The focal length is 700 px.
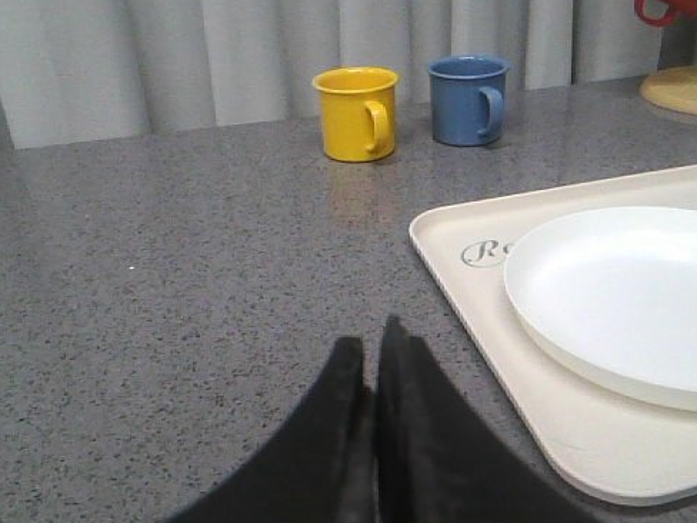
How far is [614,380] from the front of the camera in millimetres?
333

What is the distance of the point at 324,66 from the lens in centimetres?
74.8

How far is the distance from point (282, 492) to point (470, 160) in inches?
22.33

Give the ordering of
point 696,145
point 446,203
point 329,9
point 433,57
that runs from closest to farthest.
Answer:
point 446,203 < point 696,145 < point 329,9 < point 433,57

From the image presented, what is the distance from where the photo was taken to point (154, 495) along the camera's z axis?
312mm

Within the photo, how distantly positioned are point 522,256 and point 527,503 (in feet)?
1.233

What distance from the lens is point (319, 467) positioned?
3.07 inches

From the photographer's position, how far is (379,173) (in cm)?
60.5

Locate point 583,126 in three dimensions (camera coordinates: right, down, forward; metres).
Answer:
(0.231, -0.133, 0.674)

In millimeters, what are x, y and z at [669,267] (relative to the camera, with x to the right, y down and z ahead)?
(200, 4, 431)

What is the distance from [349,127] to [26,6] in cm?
32.1

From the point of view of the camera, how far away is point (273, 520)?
67mm

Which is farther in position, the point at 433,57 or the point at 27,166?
the point at 433,57

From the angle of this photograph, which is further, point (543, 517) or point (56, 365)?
point (56, 365)

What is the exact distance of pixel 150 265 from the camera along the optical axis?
49.1 centimetres

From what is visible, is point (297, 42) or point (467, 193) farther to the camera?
point (297, 42)

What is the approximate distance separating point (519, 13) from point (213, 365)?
56.5 cm

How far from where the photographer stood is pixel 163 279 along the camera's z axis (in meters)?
0.472

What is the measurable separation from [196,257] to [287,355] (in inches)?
5.48

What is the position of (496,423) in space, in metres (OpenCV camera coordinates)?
(0.070, 0.076, 0.332)

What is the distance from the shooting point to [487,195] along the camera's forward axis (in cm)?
55.2

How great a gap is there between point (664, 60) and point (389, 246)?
0.538m

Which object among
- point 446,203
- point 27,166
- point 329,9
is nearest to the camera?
point 446,203
